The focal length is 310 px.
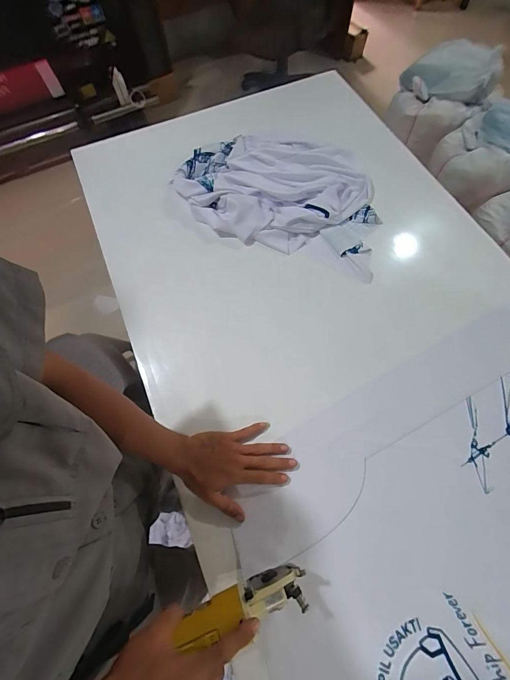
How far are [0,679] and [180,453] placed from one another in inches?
11.07

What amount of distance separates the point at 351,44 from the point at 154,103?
1.282 meters

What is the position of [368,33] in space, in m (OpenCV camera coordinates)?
(0.674, -1.816, 1.841)

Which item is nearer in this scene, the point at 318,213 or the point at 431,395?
the point at 431,395

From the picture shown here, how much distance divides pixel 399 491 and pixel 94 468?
453 mm

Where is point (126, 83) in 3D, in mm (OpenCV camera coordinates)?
(-798, -1590, 1926)

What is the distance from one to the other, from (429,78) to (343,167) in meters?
0.715

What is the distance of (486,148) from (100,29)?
6.097ft

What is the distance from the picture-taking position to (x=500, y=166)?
98.4 cm

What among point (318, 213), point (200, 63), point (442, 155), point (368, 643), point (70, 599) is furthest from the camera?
point (200, 63)

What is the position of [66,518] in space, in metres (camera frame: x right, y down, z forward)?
(-0.162, 0.153, 0.269)

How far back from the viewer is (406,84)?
1.130 meters

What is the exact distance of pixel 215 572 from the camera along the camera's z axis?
1.532 ft

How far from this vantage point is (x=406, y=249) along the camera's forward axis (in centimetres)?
63.5

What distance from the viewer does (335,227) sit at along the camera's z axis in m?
0.686

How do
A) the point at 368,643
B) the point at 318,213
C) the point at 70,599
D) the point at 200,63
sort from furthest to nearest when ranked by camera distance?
the point at 200,63 → the point at 318,213 → the point at 368,643 → the point at 70,599

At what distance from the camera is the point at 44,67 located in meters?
1.705

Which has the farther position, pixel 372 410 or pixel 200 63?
pixel 200 63

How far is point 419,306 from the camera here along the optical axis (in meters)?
0.630

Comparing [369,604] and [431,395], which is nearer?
[369,604]

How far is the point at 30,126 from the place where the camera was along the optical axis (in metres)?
1.860

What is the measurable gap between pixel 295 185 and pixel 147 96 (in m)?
1.884

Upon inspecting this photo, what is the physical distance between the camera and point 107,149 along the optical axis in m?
0.839
